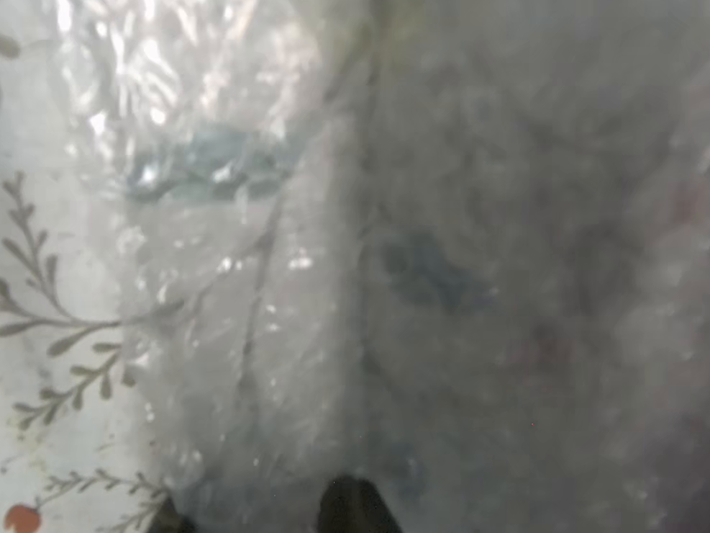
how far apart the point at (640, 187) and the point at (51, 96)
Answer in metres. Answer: 0.093 meters.
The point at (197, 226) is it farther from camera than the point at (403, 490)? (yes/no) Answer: No.
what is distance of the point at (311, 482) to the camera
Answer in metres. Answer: 0.096 meters.
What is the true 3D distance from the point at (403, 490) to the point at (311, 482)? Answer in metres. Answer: 0.019 meters.
